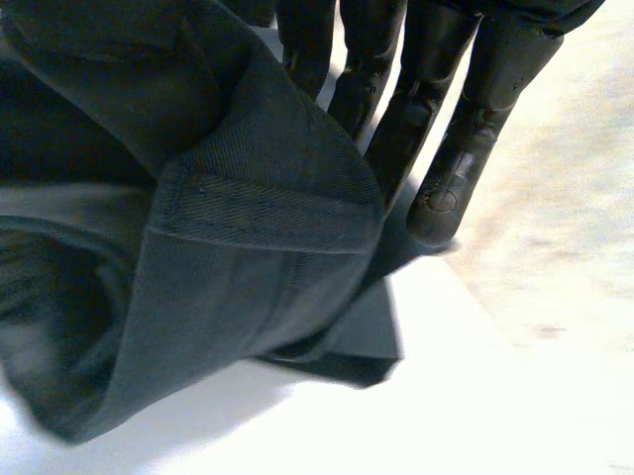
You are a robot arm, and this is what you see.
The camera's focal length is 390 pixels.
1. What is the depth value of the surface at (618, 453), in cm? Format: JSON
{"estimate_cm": 54.2}
